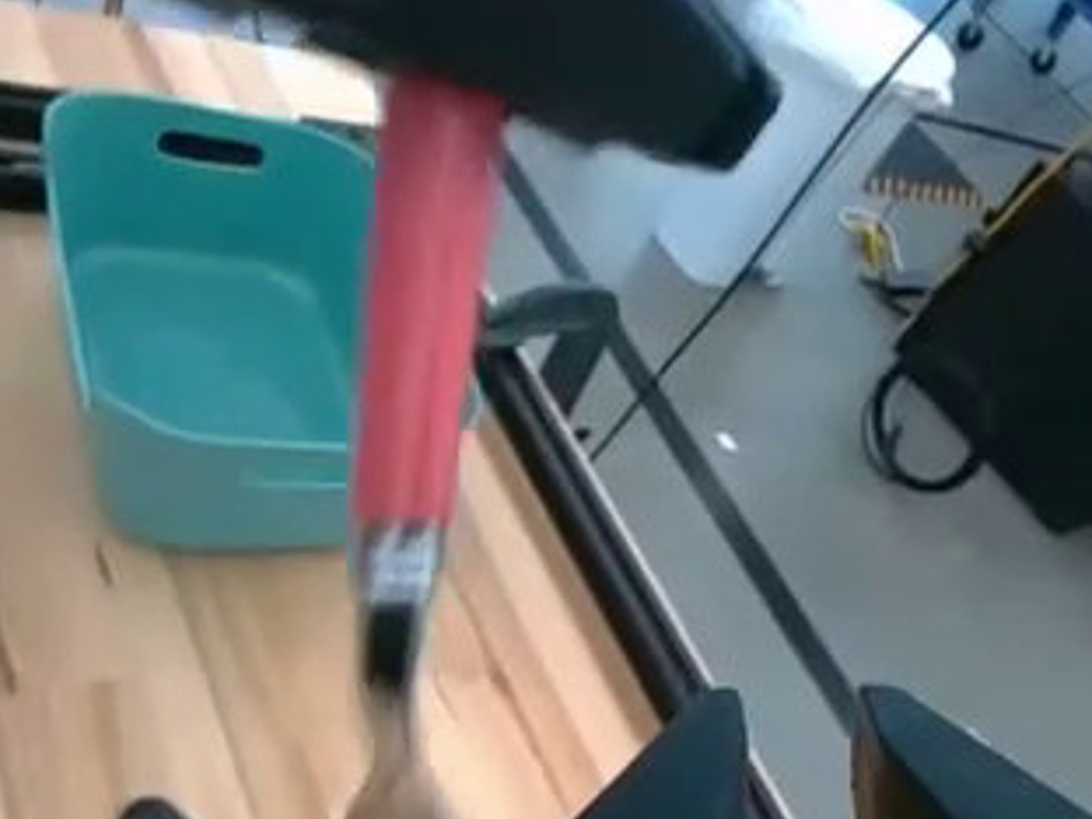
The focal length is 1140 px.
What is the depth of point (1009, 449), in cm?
246.1
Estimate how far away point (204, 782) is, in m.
0.39
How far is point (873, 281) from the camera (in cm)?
295.8
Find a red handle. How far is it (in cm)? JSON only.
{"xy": [442, 120], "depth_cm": 12.3}
